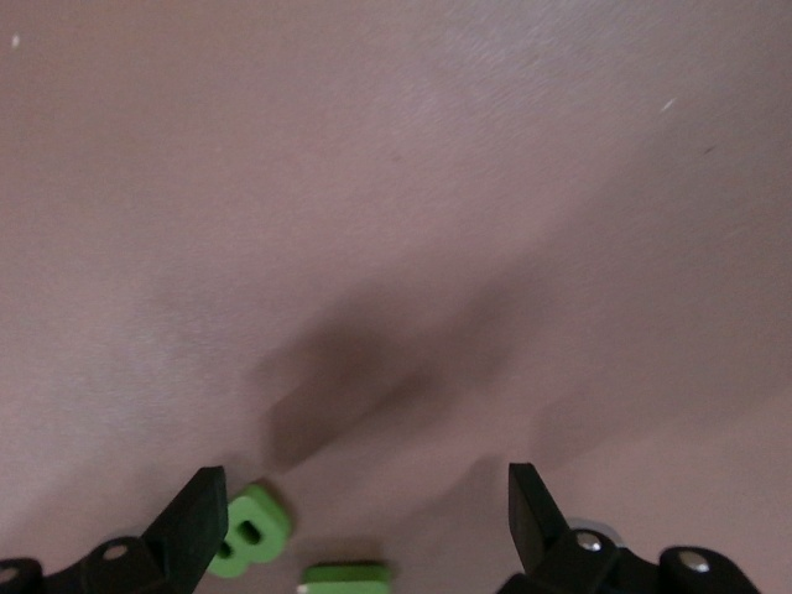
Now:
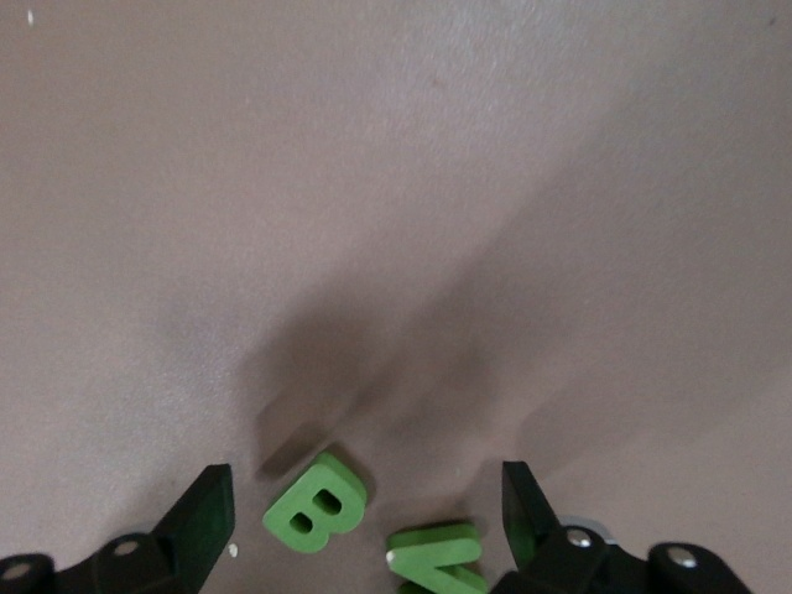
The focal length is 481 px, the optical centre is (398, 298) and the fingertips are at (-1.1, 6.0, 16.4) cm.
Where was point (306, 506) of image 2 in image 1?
[230, 535]
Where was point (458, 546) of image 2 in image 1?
[368, 587]
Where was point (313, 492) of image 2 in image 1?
[237, 522]
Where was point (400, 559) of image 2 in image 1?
[312, 593]
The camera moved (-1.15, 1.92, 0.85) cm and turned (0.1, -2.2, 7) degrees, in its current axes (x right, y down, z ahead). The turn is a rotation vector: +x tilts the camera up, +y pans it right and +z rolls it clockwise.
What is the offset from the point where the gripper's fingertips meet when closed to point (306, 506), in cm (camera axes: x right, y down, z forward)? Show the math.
In image 1: (230, 535)
Lens distortion: small
Without the rotation = (230, 535) rotated by (-0.1, 2.2, -7) degrees = (280, 551)
Parallax in y = 551 - 506 = 45 px
Pixels from centre = 551 - 298 = 253 px
Depth = (focal length × move down - pixels from centre × move ahead) / parallax = (481 × 1.92 - 253 × 0.85) / 45 = (923.52 - 215.05) / 45 = 708.47 / 45 = 15.7 cm
Right of the camera = (x - centre x) × depth / focal length = (306 - 398) × 15.7 / 481 = -3.0 cm
Down from the camera = (y - centre y) × depth / focal length = (506 - 298) × 15.7 / 481 = 6.8 cm
Offset = (right, down, depth) - fingertips = (-3.0, 6.8, 15.7) - (-1.1, 6.0, 16.4) = (-1.9, 0.8, -0.7) cm
Between the fingers? maybe
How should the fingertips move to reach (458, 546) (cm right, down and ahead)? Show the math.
In image 1: (368, 587)
Lens distortion: small
Without the rotation = (368, 587) rotated by (-0.1, 2.2, -7) degrees = (422, 588)
Parallax in y = 588 - 546 = 42 px
Pixels from centre = 588 - 298 = 290 px
Depth = (focal length × move down - pixels from centre × move ahead) / parallax = (481 × 1.92 - 290 × 0.85) / 42 = (923.52 - 246.5) / 42 = 677.02 / 42 = 16.1 cm
Right of the camera = (x - centre x) × depth / focal length = (458 - 398) × 16.1 / 481 = 2.0 cm
Down from the camera = (y - centre y) × depth / focal length = (546 - 298) × 16.1 / 481 = 8.3 cm
Offset = (right, down, depth) - fingertips = (2.0, 8.3, 16.1) - (-1.1, 6.0, 16.4) = (3.1, 2.3, -0.3) cm
Between the fingers? no
